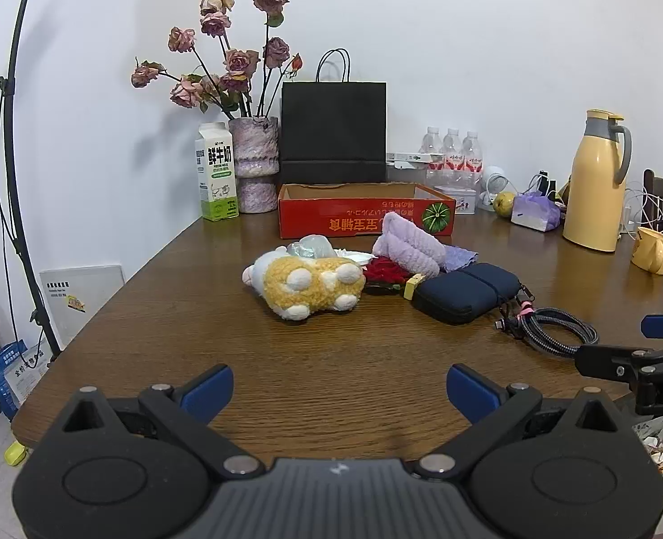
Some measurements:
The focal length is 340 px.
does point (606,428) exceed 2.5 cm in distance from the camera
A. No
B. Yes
B
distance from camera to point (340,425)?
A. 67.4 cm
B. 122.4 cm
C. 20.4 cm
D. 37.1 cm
C
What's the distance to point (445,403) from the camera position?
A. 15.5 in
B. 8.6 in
B
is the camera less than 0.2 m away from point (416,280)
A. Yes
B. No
B
